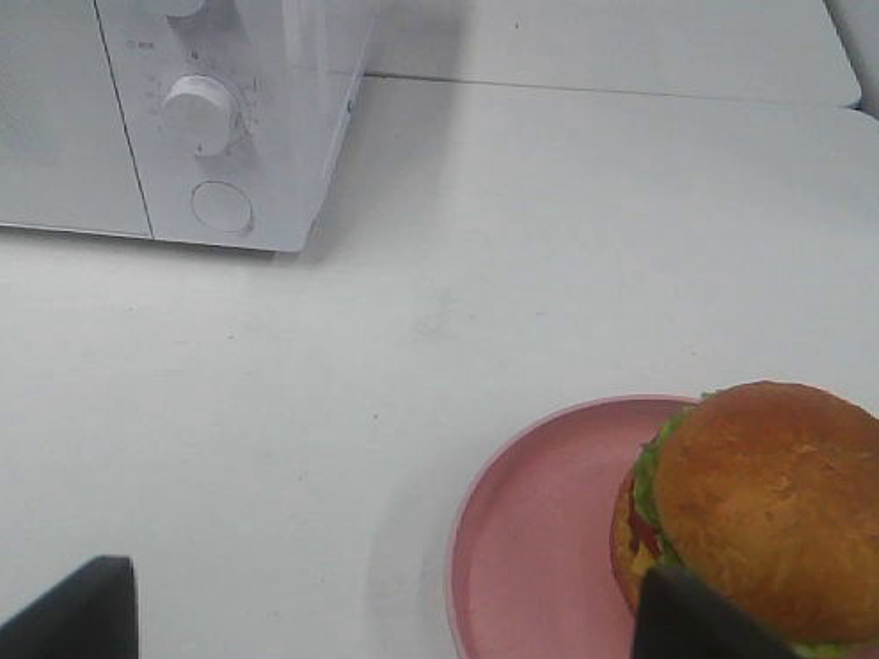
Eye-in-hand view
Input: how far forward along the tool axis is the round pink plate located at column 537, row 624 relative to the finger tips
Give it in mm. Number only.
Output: 221
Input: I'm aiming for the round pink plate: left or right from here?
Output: right
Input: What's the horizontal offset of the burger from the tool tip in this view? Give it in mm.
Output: right: 138
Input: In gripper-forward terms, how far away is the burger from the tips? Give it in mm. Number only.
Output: 173
